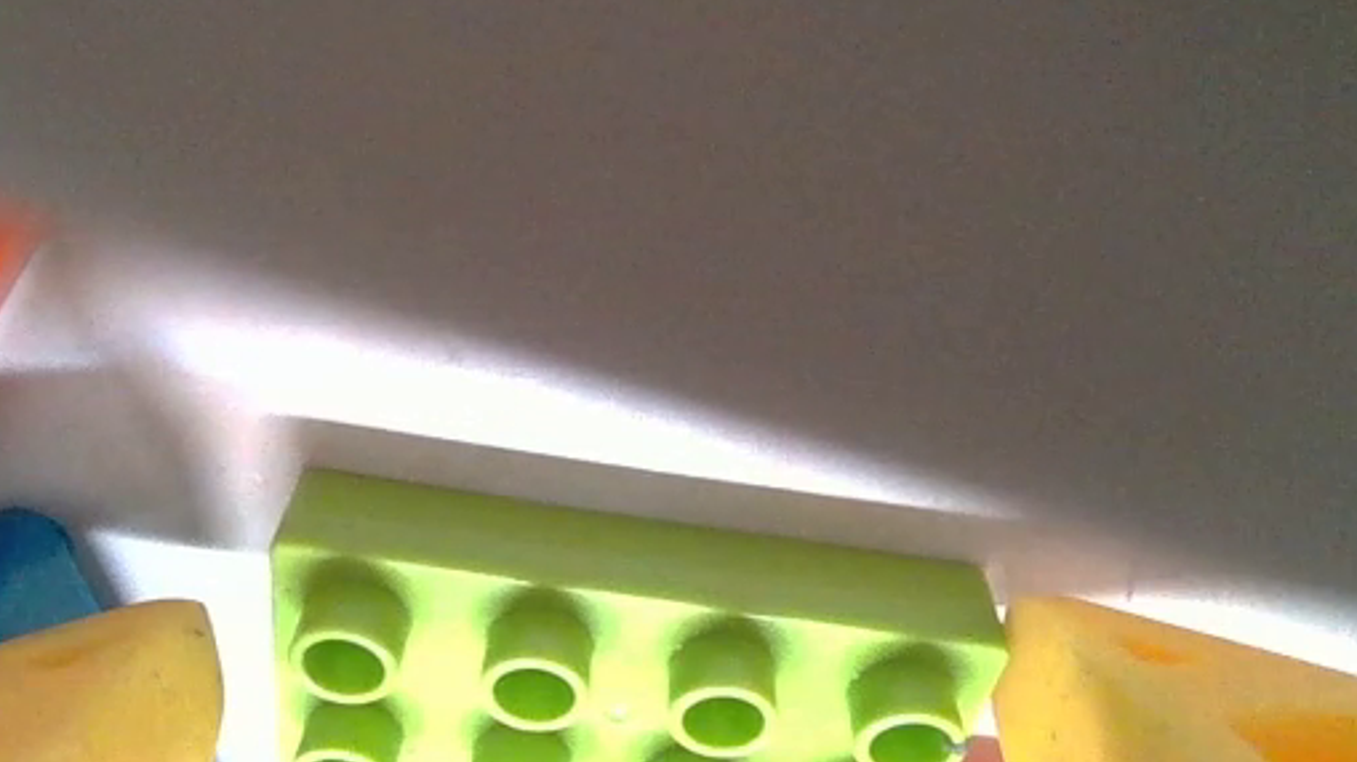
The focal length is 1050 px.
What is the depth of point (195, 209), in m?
0.083
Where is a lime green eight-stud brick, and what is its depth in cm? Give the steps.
Position in the image: (627, 656)
Opposite edges: (273, 634), (972, 735)
Size in pixels = sqrt((972 - 273)^2 + (735 - 634)^2) = 706 px
True size: about 6.3 cm
Distance = focal length * true size / size in pixels = 1050 * 6.3 / 706 = 9.4 cm
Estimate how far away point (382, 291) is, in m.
0.086
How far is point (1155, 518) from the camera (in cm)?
9.3
